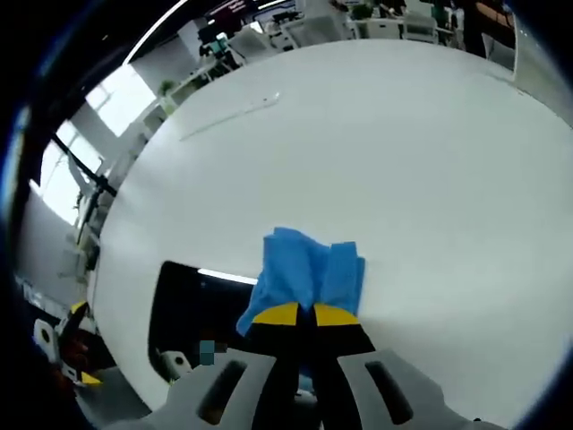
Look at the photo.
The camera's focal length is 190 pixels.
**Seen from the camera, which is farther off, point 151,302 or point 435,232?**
point 151,302

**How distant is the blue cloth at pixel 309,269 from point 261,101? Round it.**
36 cm

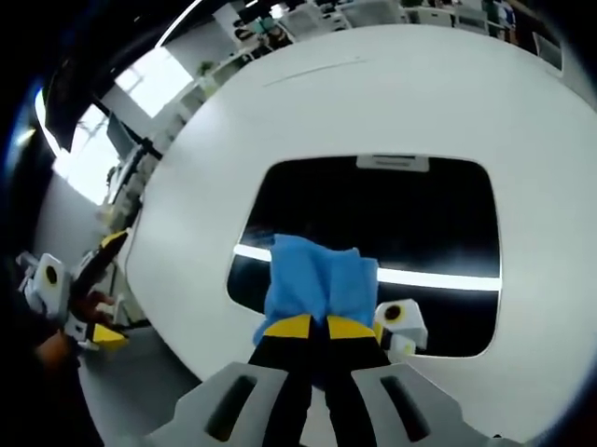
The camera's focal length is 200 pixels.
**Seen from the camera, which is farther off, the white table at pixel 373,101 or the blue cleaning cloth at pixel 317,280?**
the white table

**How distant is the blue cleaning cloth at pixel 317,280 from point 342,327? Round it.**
3 cm

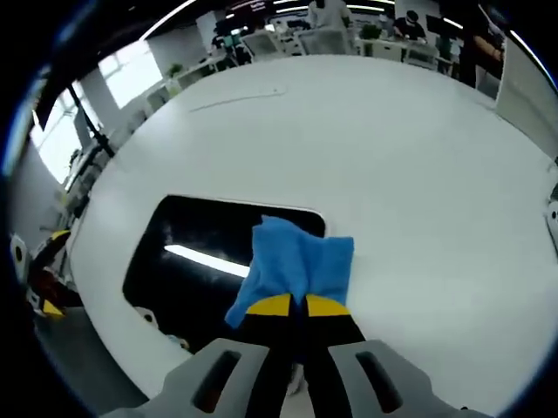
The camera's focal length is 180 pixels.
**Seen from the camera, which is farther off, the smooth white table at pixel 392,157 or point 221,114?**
point 221,114

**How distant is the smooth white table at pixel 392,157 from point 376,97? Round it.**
21 cm

